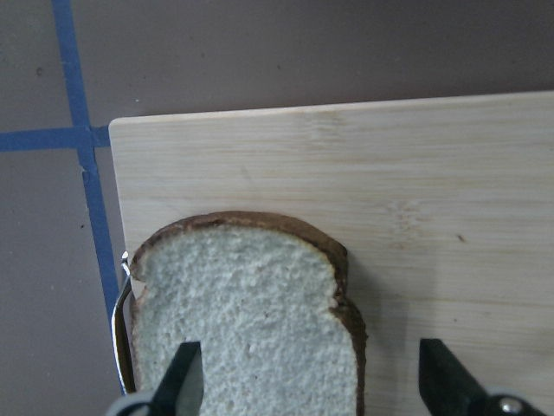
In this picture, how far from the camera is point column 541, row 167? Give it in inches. 5.4
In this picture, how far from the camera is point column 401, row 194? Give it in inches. 5.9
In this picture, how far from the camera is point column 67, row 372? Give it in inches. 9.3
